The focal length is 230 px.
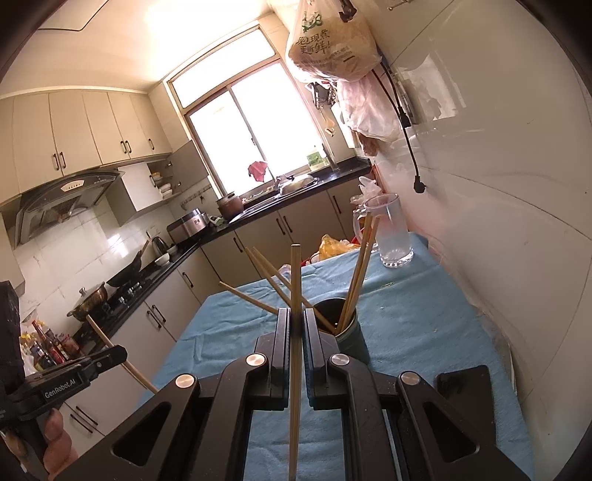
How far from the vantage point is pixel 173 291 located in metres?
1.338

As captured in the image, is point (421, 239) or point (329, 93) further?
point (329, 93)

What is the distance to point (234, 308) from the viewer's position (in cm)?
63.0

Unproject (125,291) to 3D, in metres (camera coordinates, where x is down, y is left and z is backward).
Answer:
(0.228, 1.070, -1.169)

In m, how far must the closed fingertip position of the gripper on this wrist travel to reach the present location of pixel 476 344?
0.286

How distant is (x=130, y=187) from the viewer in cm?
143.6

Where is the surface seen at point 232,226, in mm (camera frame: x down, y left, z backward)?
(-217, 442, -1657)

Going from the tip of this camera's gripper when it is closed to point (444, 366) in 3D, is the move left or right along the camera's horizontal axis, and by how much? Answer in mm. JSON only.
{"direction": "right", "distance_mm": 203}

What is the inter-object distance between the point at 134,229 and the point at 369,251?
2.135m

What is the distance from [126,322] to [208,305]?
65.1 centimetres

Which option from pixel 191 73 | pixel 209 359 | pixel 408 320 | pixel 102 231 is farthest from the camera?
pixel 191 73

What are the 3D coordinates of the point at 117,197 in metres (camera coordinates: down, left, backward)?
(-0.485, 1.437, -1.430)

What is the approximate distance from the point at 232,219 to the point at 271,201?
0.394m

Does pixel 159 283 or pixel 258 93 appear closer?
pixel 159 283

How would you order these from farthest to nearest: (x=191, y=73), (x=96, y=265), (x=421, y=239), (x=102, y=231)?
(x=191, y=73) > (x=102, y=231) > (x=96, y=265) > (x=421, y=239)

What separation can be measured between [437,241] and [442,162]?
317 mm

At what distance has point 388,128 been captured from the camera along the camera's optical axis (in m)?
0.538

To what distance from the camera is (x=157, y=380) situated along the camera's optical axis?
437mm

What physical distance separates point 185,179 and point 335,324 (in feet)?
7.449

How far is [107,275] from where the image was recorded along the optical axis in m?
1.330

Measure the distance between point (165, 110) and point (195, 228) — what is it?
1413 millimetres

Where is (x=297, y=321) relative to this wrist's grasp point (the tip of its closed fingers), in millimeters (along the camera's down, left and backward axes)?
(-1, -2, 9)

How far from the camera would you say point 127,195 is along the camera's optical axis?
1412mm

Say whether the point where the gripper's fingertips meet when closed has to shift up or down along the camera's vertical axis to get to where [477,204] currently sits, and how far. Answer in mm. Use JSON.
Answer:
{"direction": "up", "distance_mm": 139}

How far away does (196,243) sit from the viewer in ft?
5.668

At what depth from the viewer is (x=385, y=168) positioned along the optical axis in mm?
992

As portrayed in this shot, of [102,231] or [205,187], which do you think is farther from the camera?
[205,187]
